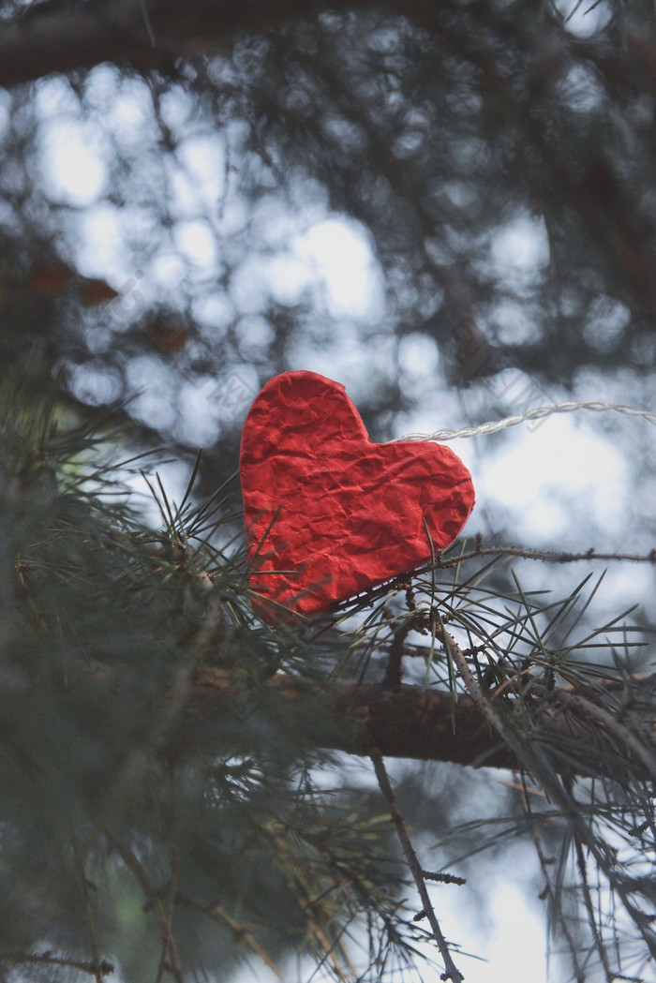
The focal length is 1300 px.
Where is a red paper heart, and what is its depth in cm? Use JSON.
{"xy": [338, 496], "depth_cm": 41.4}
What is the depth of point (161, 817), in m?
0.314
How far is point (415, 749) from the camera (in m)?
0.443
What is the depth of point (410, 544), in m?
0.397
